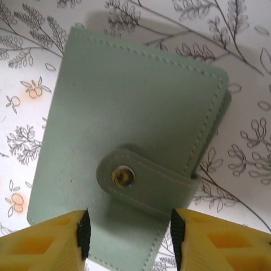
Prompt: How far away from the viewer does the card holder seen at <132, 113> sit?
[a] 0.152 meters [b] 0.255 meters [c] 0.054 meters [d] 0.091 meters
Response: [d]

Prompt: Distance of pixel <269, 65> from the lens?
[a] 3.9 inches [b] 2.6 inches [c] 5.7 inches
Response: [a]

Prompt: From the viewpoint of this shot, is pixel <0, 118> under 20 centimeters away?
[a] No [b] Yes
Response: [b]

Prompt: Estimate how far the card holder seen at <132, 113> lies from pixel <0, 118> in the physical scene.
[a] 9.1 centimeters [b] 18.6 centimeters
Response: [a]

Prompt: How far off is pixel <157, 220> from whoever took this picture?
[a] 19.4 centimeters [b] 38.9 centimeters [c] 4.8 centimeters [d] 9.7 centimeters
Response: [d]

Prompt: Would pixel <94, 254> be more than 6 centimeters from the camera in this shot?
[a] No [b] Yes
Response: [b]

